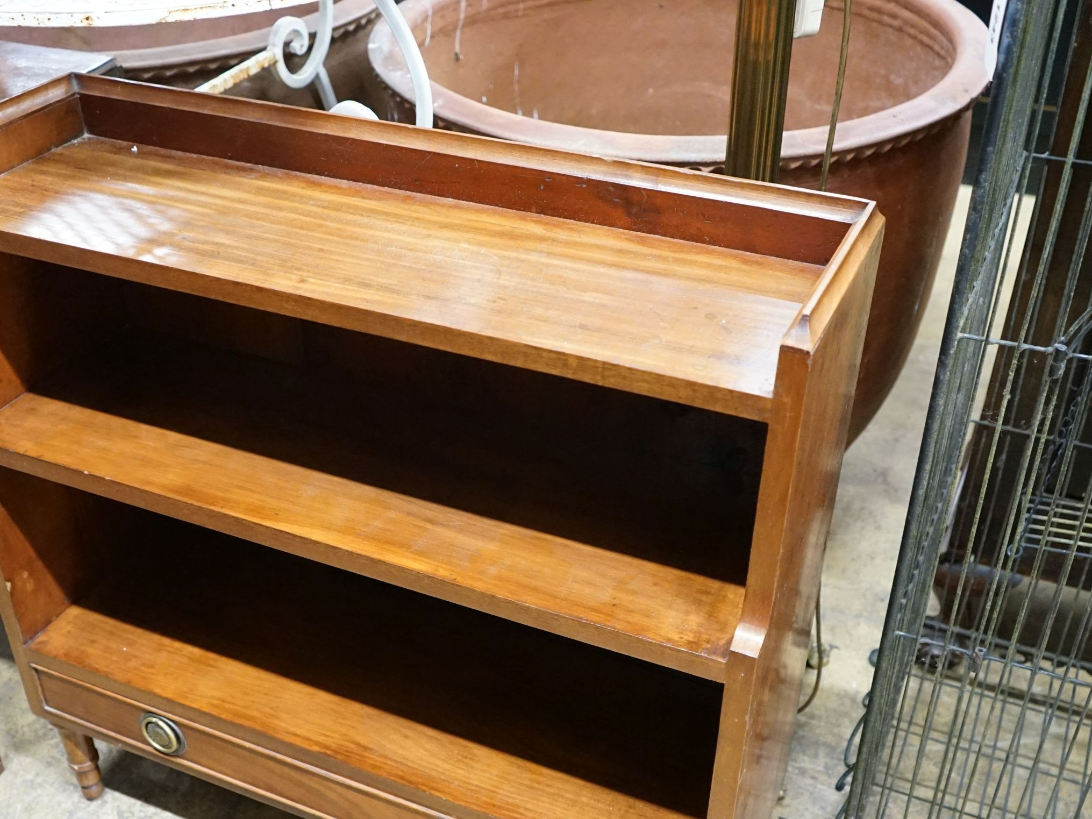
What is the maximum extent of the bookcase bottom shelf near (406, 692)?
0.65 m
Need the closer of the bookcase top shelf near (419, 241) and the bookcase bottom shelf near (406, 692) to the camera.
the bookcase top shelf
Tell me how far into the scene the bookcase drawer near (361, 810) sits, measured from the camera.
1.78 m
